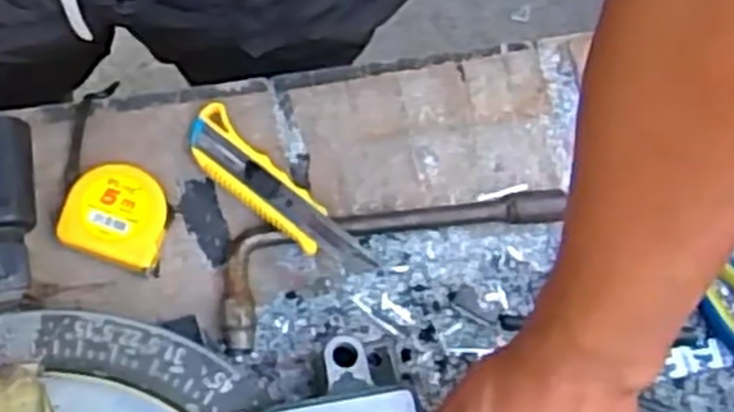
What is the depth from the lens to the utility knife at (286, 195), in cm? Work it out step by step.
Edge pixels: (205, 105), (367, 268)
Real size across the line of sight ≈ 16.0 cm
Size in pixels = √((367 - 205)² + (268 - 105)²) = 230 px
Focal length ≈ 890 px
Depth = focal length × real size / size in pixels = 890 × 16.0 / 230 = 61.9 cm
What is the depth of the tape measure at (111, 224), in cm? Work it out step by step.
Edge pixels: (66, 196), (166, 232)
Real size across the line of sight ≈ 7.4 cm
Size in pixels = √((166 - 66)² + (232 - 196)²) = 106 px
Depth = focal length × real size / size in pixels = 890 × 7.4 / 106 = 62.1 cm
